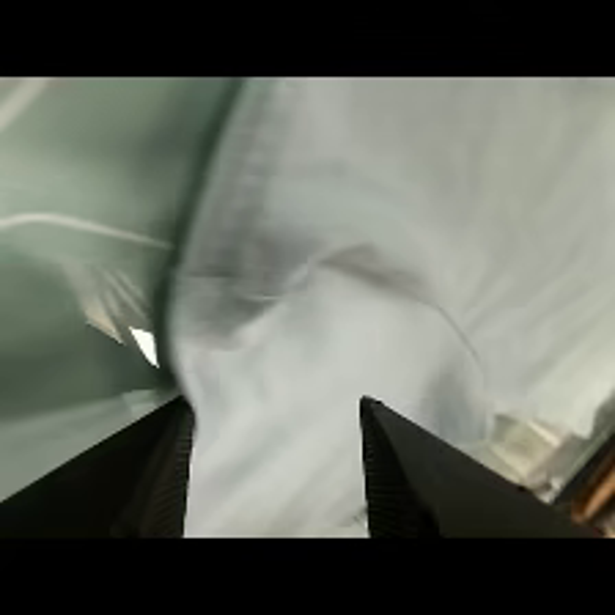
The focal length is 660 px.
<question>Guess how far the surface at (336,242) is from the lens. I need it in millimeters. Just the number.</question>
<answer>177</answer>
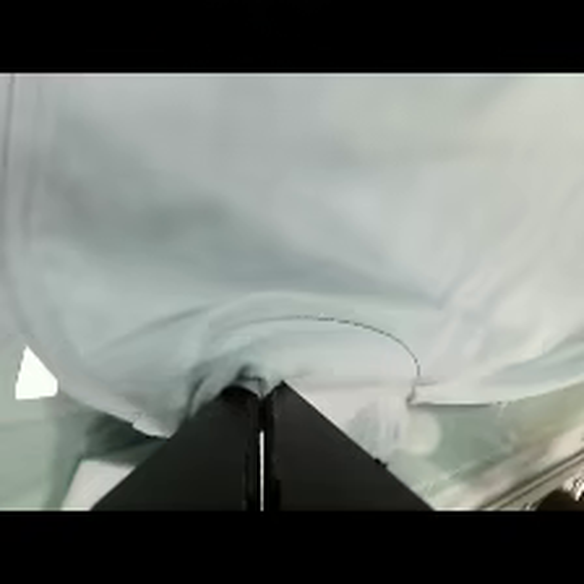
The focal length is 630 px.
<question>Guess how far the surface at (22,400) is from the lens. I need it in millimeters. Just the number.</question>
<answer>188</answer>
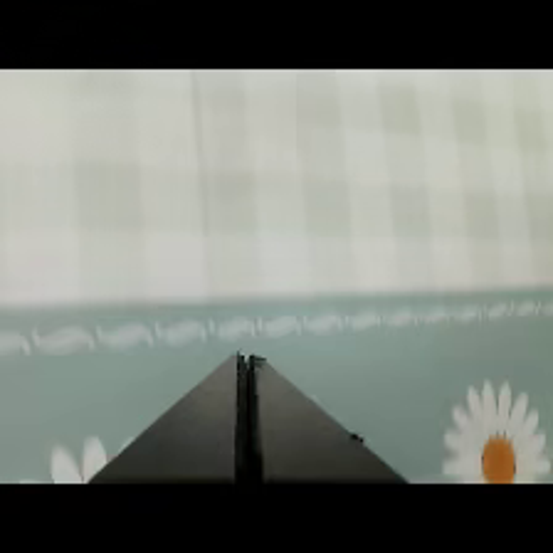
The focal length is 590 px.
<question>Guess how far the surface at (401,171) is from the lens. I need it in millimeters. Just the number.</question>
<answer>460</answer>
